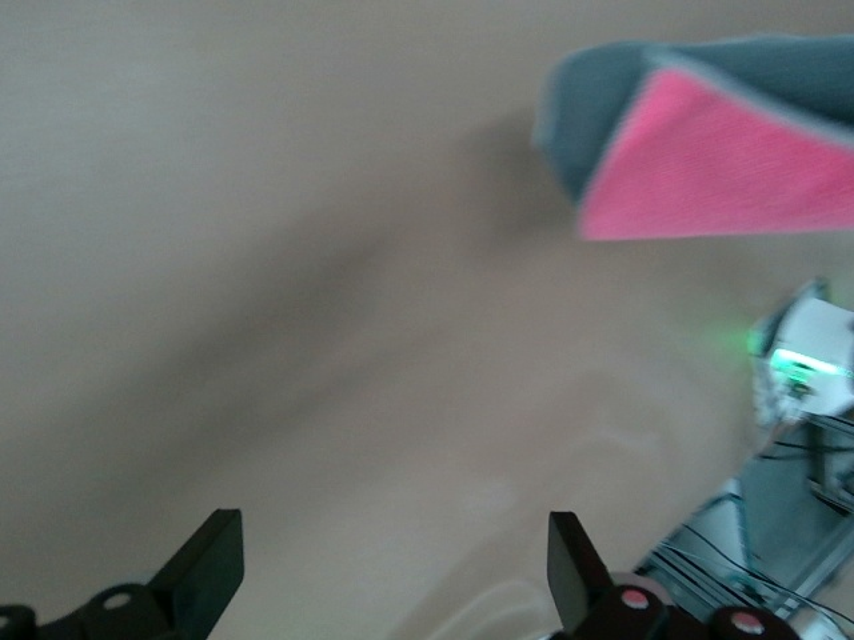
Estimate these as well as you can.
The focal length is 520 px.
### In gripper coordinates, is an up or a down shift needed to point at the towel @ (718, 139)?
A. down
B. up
B. up

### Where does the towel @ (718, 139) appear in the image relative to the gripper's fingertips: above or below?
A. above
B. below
A. above

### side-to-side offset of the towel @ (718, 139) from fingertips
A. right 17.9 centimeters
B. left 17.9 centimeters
A. right 17.9 centimeters

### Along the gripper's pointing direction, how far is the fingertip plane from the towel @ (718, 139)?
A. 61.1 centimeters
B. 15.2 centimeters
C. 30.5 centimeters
B. 15.2 centimeters

